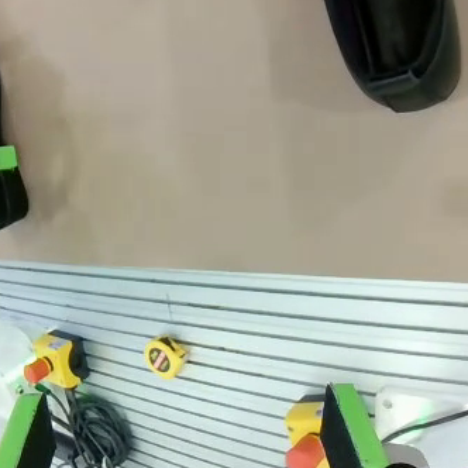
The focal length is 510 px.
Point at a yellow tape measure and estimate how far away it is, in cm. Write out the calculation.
Pixel: (165, 355)
Opposite edges: (150, 344), (179, 368)
Size in the image = sqrt((179 - 150)^2 + (368 - 344)^2) = 38 px
Actual size ≈ 5.6 cm
Depth = focal length * actual size / size in the image = 510 * 5.6 / 38 = 75.2 cm
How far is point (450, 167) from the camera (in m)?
0.309
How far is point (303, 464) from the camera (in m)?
0.518
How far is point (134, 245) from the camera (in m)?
0.515
